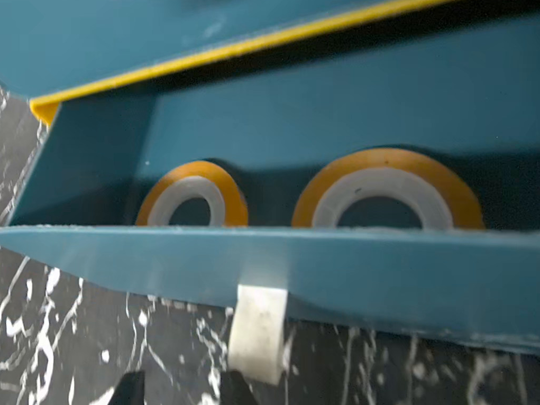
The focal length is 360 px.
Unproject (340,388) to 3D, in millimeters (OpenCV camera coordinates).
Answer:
(21, 56, 127)

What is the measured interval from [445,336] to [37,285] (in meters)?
0.20

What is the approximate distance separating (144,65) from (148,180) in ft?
0.29

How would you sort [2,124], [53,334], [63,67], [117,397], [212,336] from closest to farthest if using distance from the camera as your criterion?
1. [117,397]
2. [63,67]
3. [212,336]
4. [53,334]
5. [2,124]

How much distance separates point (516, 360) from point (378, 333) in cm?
3.4

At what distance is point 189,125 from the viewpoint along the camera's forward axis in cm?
18.3

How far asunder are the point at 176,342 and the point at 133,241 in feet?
0.24

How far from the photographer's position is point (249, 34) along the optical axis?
8.5 centimetres

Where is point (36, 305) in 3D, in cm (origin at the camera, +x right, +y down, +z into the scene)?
(-13.3, 5.6, 18.0)

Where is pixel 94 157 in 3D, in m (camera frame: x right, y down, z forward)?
(-0.082, -0.019, 0.152)

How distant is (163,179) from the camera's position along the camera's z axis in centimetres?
16.6

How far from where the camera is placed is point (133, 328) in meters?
0.16

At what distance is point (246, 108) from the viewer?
17.5cm

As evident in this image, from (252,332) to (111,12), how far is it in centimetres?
8.8

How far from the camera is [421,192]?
132 mm

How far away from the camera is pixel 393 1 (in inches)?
3.05

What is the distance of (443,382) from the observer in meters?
0.12

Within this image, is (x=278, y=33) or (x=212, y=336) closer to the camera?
(x=278, y=33)

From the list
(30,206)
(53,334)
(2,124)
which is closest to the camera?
(30,206)

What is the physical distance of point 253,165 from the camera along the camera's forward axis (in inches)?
6.38

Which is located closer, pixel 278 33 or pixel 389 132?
pixel 278 33

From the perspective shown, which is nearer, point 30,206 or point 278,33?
point 278,33

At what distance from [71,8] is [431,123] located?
0.417 ft
